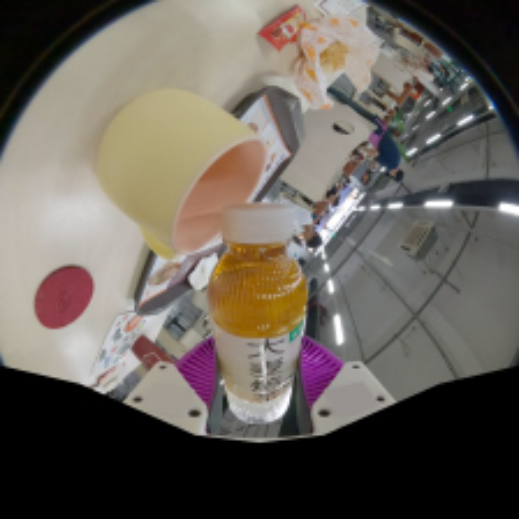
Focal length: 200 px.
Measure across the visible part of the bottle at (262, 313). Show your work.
True span ≈ 4.6 cm
Endpoints: (212, 313), (304, 313)
Span in pixels = 304 − 212 = 92 px
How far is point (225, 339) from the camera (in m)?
0.097
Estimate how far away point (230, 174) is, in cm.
13.8
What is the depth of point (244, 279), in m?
0.089
